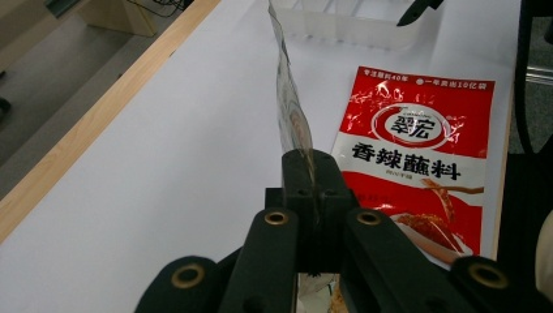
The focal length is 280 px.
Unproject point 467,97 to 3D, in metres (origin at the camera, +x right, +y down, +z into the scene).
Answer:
(0.224, -0.070, 0.330)

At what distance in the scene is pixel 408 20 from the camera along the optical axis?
0.359 meters

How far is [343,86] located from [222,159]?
0.191 meters

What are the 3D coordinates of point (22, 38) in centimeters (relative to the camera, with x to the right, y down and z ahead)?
(-100.5, -46.7, 111.3)

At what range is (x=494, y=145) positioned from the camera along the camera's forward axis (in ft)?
0.999

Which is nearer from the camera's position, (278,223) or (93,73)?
(278,223)

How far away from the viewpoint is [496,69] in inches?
14.14

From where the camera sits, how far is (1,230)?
0.371 metres

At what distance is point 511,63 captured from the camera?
1.181 ft

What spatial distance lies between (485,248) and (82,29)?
2236 millimetres

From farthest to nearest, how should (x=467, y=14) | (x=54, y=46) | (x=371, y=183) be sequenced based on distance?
(x=54, y=46) → (x=467, y=14) → (x=371, y=183)

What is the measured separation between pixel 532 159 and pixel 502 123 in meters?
0.141

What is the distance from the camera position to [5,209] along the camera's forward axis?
0.394m

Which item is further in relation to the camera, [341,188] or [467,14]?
[467,14]

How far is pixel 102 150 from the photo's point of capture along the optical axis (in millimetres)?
396

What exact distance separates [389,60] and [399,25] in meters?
0.048

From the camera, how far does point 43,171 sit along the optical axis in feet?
1.372
